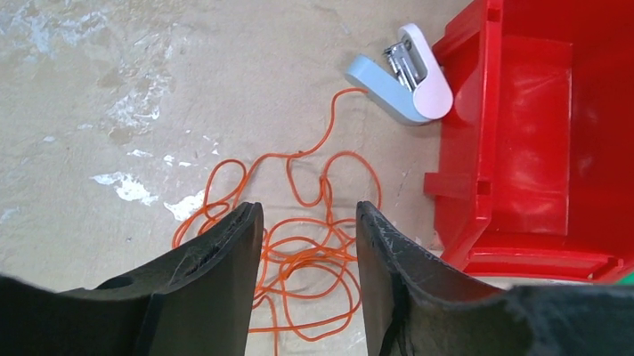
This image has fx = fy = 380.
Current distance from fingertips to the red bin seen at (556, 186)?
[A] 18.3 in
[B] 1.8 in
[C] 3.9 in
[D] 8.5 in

[D]

